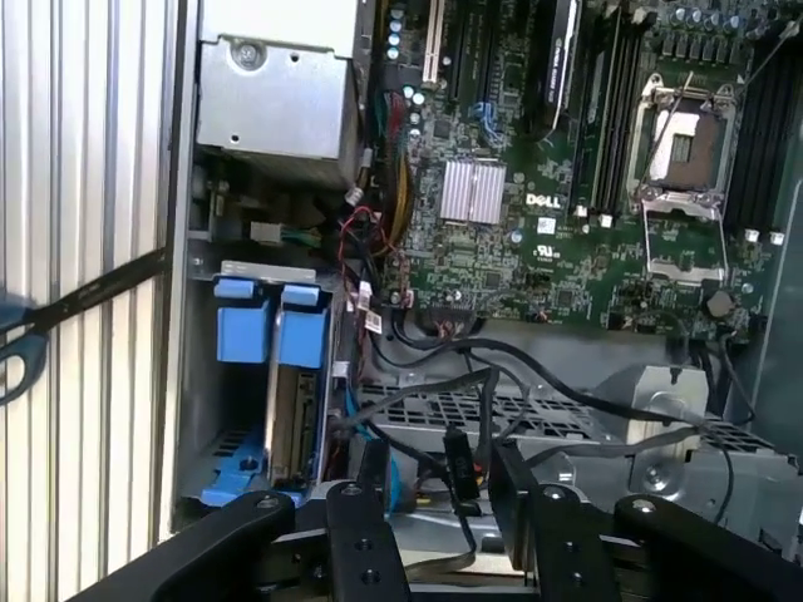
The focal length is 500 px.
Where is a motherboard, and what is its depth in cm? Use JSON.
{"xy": [597, 143], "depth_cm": 34.4}
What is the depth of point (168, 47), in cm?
36.3
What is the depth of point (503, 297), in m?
0.383
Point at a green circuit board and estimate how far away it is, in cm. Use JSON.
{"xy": [547, 264], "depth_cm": 38.2}
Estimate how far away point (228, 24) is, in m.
0.209
